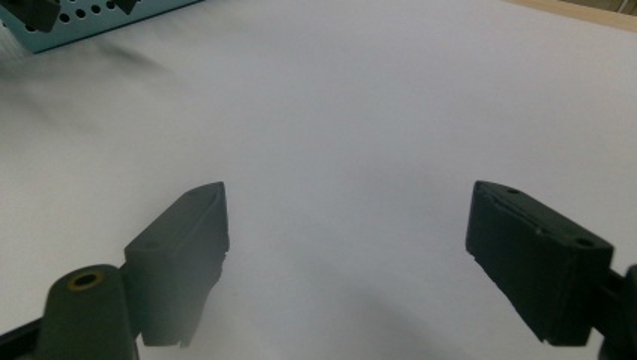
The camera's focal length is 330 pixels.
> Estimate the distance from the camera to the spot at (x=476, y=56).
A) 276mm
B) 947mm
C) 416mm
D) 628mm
A
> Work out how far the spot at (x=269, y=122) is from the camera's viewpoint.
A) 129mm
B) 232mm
B
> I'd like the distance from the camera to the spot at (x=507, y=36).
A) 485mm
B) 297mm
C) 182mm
B
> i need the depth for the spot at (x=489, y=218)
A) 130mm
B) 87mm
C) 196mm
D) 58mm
B
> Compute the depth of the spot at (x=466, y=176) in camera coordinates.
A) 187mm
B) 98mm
A
